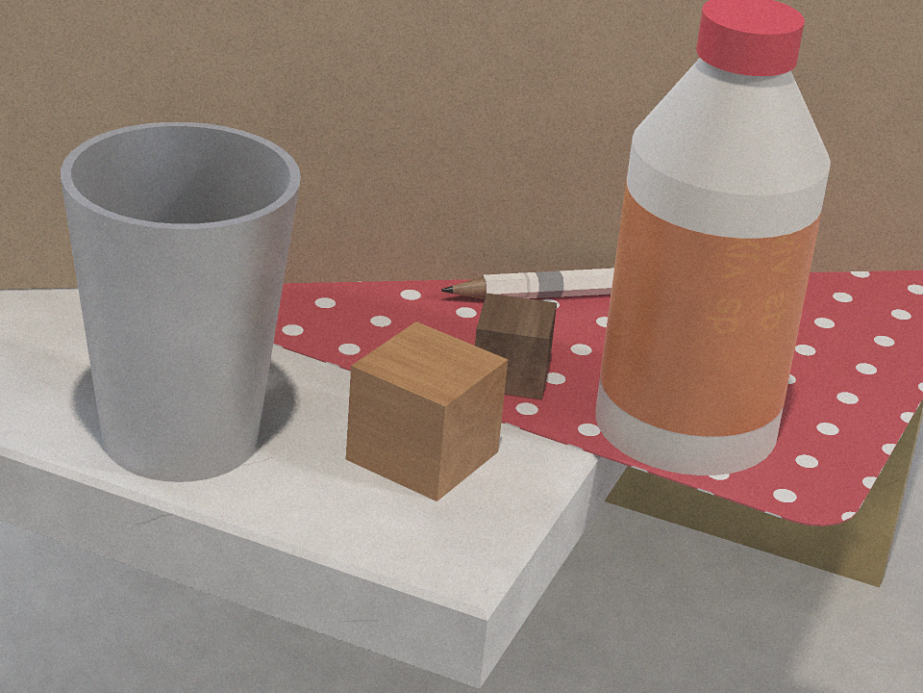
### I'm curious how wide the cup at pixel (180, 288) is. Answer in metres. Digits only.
0.059

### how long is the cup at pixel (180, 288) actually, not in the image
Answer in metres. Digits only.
0.108

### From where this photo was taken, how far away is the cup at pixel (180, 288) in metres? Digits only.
0.554

